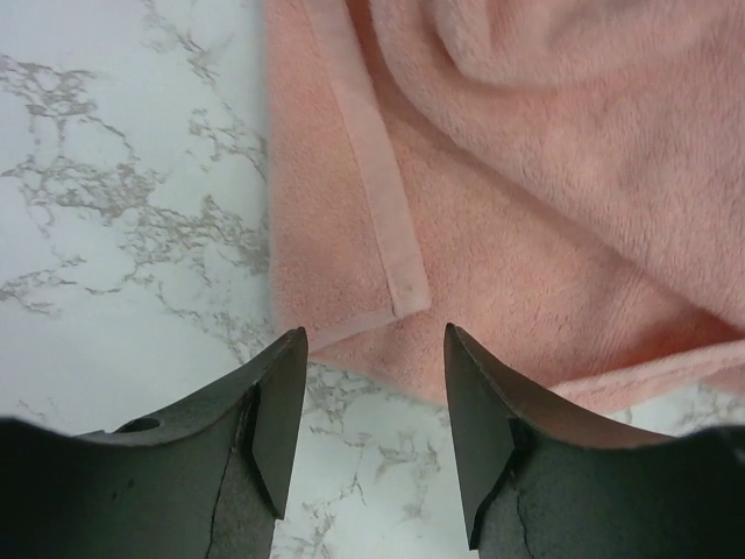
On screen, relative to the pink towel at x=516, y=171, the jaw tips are lower.
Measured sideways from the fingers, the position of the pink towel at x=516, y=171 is 53 mm to the right.
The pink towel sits 170 mm from the camera.
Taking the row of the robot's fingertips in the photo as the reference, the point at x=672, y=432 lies below it.
